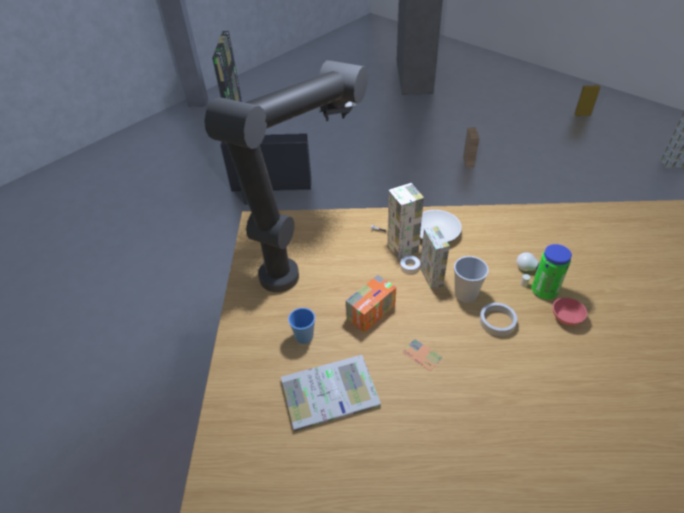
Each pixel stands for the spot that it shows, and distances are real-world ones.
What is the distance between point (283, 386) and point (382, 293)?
0.34m

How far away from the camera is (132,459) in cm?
200.1

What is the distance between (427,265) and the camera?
144.3 cm

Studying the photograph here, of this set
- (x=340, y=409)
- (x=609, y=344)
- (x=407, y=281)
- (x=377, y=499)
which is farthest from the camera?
(x=407, y=281)

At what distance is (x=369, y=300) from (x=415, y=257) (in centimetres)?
25.5

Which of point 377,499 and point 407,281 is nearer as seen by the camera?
point 377,499

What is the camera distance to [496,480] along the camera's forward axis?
1.09 meters

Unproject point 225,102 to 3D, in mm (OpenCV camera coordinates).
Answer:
(-239, -317, 1074)

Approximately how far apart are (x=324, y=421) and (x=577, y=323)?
68.6cm

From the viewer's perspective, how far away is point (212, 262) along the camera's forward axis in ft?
8.96

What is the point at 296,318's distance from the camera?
1.35 m

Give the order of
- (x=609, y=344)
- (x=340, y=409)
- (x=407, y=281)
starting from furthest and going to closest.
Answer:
(x=407, y=281), (x=609, y=344), (x=340, y=409)

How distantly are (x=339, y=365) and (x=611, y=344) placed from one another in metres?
0.69

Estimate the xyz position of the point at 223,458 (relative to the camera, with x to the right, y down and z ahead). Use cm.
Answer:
(-25.9, 44.2, 114.5)

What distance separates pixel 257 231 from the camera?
134.1 centimetres

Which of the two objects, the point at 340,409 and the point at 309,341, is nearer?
the point at 340,409

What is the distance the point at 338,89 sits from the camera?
4.072ft

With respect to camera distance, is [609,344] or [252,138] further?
[609,344]

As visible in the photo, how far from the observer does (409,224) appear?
1.47 m

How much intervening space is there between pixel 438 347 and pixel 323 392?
315mm

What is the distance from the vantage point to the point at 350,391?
123.7 centimetres

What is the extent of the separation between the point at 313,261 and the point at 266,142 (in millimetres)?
1528

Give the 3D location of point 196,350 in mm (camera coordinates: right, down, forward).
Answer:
(-652, 423, 2341)
